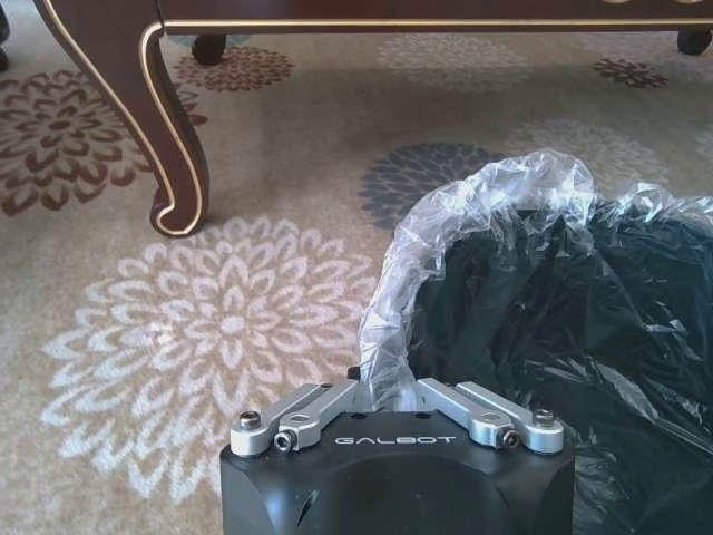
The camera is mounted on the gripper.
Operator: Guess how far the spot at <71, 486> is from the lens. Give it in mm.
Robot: The camera is 446 mm from the spot at <71, 486>.
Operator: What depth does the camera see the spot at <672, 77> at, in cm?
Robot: 128.8 cm, roughly.
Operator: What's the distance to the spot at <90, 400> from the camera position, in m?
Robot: I'd say 0.510 m.
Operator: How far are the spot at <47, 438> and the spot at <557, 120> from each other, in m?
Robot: That's roughly 1.150 m.
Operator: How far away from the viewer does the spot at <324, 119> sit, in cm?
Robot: I'd estimate 100.2 cm.
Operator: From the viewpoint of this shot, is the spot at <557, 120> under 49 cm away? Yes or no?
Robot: No
